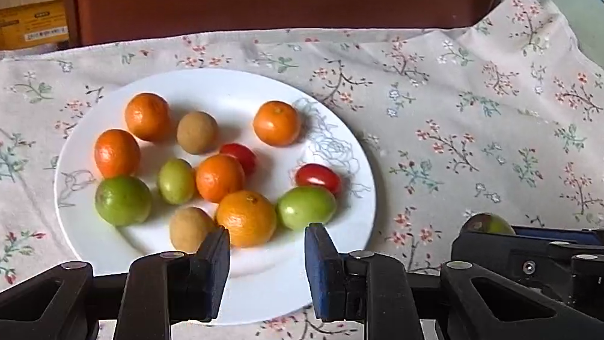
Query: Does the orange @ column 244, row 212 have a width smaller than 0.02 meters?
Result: No
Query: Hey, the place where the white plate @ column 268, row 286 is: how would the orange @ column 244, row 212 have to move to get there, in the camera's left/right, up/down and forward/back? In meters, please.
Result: 0.013 meters to the right; 0.040 meters down; 0.008 meters back
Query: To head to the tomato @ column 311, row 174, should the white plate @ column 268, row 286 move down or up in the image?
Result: Up
